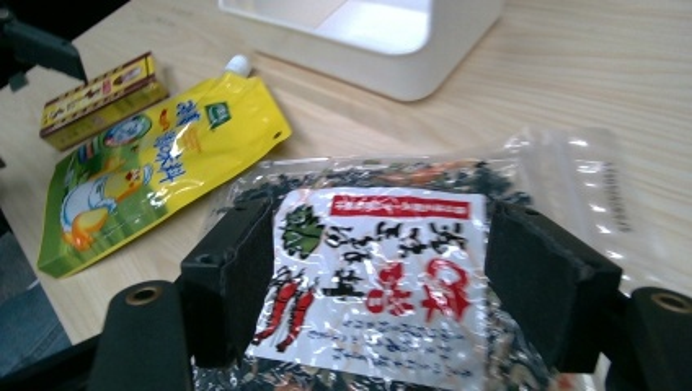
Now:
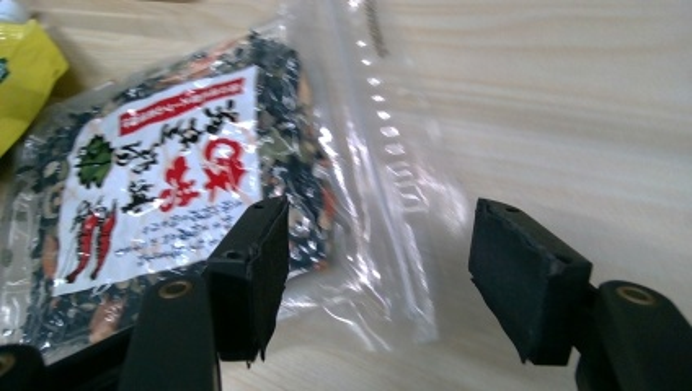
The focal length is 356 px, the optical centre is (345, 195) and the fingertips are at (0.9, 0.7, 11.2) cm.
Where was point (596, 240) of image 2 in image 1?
out of view
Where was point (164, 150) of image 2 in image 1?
[378, 248]
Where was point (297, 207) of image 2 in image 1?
[527, 366]
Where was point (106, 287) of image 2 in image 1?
[292, 365]
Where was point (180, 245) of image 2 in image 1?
[386, 355]
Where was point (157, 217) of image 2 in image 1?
[363, 315]
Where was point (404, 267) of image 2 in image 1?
out of view
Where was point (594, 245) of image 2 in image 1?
out of view
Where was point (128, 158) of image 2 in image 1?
[337, 241]
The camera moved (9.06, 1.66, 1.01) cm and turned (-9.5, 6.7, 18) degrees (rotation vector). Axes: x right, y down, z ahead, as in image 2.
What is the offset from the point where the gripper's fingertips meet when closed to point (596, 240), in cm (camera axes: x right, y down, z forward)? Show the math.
In image 1: out of view, so can't triangulate
Depth ~ 12.5 cm
Right of the camera = (x - centre x) * depth / focal length = (596 - 345) * 12.5 / 356 = 8.8 cm
Down from the camera = (y - centre y) * depth / focal length = (240 - 195) * 12.5 / 356 = 1.6 cm
From the fingertips = (right, down, depth) - fingertips = (8.8, 1.6, 12.5) - (0.9, 0.7, 11.2) = (7.9, 0.9, 1.3) cm
Between the fingers? no
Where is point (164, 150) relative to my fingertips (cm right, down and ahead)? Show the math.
In image 1: (378, 248)
Lens distortion: small
Without the rotation = (378, 248) rotated by (9.5, -6.7, -18) degrees = (342, 183)
Parallax in x = 342 - 164 = 178 px
Pixels from centre = 342 - 345 = -3 px
Depth = (focal length * move right - pixels from centre * move ahead) / parallax = (356 * 9.06 - (-3) * 1.01) / 178 = (3225.36 - (-3.03)) / 178 = 3228.39 / 178 = 18.1 cm
Right of the camera = (x - centre x) * depth / focal length = (164 - 345) * 18.1 / 356 = -9.2 cm
Down from the camera = (y - centre y) * depth / focal length = (150 - 195) * 18.1 / 356 = -2.3 cm
From the fingertips = (right, down, depth) - fingertips = (-9.2, -2.3, 18.1) - (0.9, 0.7, 11.2) = (-10.1, -3.0, 6.9) cm
Between the fingers? no
